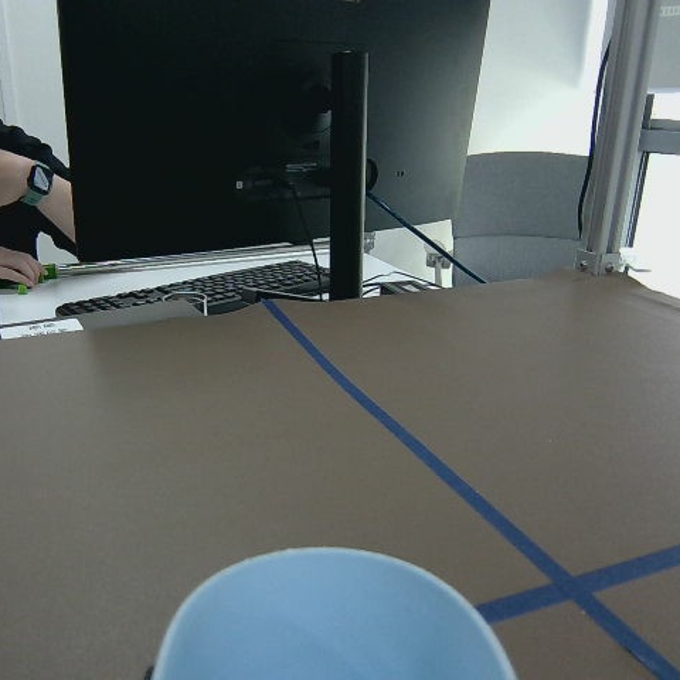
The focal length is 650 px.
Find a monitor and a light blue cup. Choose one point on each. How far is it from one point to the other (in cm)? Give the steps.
Monitor: at (199, 106), depth: about 66.5 cm
Light blue cup: at (305, 612), depth: about 18.1 cm
Gap in the image plane: about 32.1 cm
Depth gap = 66.5 - 18.1 = 48.4 cm
Distance = sqrt(gap in the image plane^2 + depth gap^2) = sqrt(32.1^2 + 48.4^2) = 58.1 cm
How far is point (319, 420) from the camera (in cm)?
41.5
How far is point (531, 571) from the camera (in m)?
0.28
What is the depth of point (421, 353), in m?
0.52
